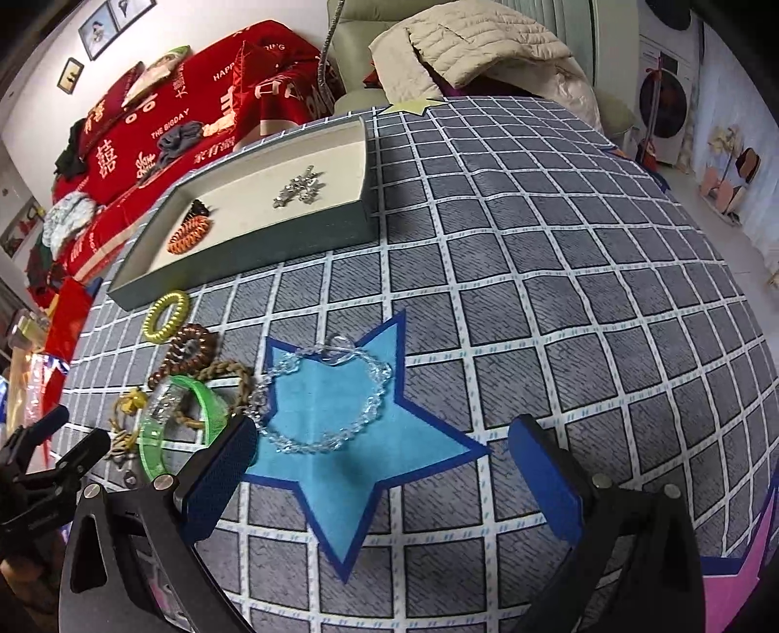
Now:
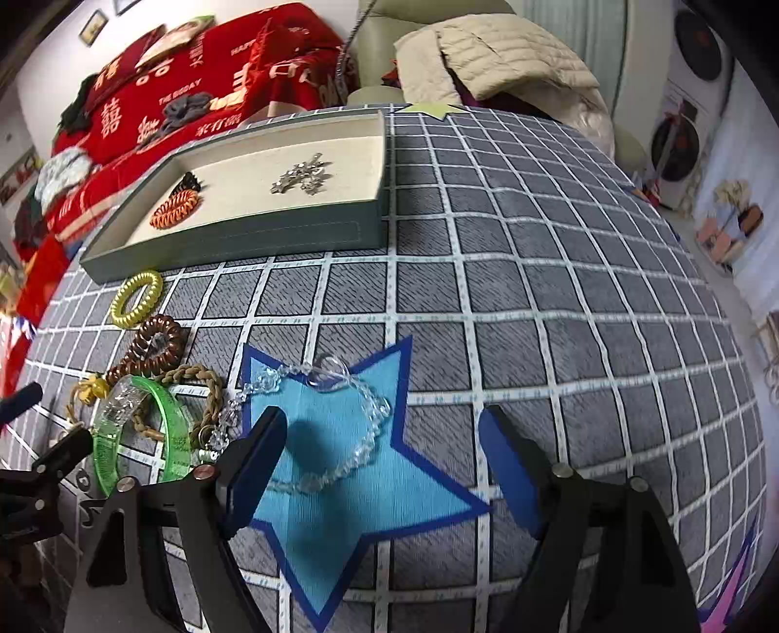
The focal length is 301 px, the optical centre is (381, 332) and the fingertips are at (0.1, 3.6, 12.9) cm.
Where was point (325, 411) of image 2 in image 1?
[337, 380]
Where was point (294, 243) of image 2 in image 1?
[299, 248]
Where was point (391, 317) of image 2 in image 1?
[386, 297]
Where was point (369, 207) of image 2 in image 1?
[357, 207]
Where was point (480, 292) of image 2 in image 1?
[463, 265]
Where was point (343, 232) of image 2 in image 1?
[339, 232]
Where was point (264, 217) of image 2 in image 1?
[269, 230]
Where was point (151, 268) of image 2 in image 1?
[175, 289]
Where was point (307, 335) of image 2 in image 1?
[318, 322]
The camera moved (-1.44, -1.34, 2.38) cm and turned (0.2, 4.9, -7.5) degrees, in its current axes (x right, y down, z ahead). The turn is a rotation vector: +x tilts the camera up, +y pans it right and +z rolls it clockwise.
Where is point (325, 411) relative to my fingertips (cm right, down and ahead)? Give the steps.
Match in image 1: (337, 380)
Lens distortion: small
Corrected for the turn = (337, 380) rotated by (-0.2, -4.9, 7.5) degrees = (304, 374)
Parallax in y = 374 − 411 = -37 px
Pixels from centre = 374 − 332 = 42 px
Depth = (focal length × move down − pixels from centre × move ahead) ÷ parallax = (301 × (-1.34) − 42 × 2.38) ÷ (-37) = (-403.34 − 99.96) ÷ (-37) = -503.3 ÷ (-37) = 13.6 cm
Right of the camera = (x − centre x) × depth ÷ focal length = (325 − 381) × 13.6 ÷ 301 = -2.5 cm
Down from the camera = (y − centre y) × depth ÷ focal length = (411 − 332) × 13.6 ÷ 301 = 3.6 cm
From the fingertips = (right, down, depth) − fingertips = (-2.5, 3.6, 13.6) − (0.1, 3.6, 12.9) = (-2.6, 0.0, 0.7) cm
Between the fingers? maybe
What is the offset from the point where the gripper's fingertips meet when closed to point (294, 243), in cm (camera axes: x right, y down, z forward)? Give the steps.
Match in image 1: (299, 248)
Lens distortion: small
Corrected for the turn = (299, 248) rotated by (-0.2, -4.9, 7.5) degrees = (283, 235)
Parallax in x = 283 − 294 = -11 px
Pixels from centre = 283 − 381 = -98 px
Depth = (focal length × move right − pixels from centre × move ahead) ÷ parallax = (301 × (-1.44) − (-98) × 2.38) ÷ (-11) = (-433.44 − (-233.24)) ÷ (-11) = -200.2 ÷ (-11) = 18.2 cm
Right of the camera ≈ -5.6 cm
Down from the camera ≈ -5.7 cm
From the fingertips = (right, down, depth) − fingertips = (-5.6, -5.7, 18.2) − (0.1, 3.6, 12.9) = (-5.7, -9.3, 5.3) cm
Between the fingers? no
